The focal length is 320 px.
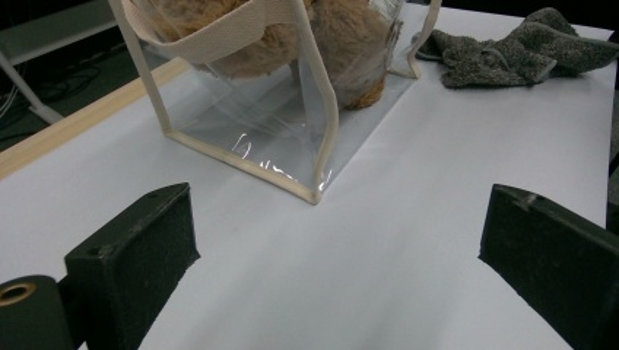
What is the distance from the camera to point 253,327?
0.708ft

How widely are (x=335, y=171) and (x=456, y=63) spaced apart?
0.758 feet

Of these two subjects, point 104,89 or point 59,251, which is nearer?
point 59,251

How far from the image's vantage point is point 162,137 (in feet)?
1.183

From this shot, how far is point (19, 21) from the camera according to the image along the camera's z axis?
1655mm

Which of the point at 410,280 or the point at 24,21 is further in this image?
the point at 24,21

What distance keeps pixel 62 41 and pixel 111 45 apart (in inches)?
14.29

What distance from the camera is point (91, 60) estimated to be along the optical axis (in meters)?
2.001

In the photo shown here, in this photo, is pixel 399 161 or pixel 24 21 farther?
pixel 24 21

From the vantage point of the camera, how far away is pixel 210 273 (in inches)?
9.63

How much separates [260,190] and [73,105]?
6.098ft

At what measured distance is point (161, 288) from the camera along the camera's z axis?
77 millimetres

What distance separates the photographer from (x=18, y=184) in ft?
1.067

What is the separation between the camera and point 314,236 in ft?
0.861

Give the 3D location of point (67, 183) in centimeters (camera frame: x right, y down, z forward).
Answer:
(-24.8, 0.8, 32.2)

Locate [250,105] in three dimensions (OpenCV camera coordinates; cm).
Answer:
(-7.4, -8.6, 39.3)

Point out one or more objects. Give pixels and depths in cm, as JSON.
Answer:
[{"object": "bag", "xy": [250, 123], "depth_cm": 36.9}]

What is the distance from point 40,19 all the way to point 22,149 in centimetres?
191.3
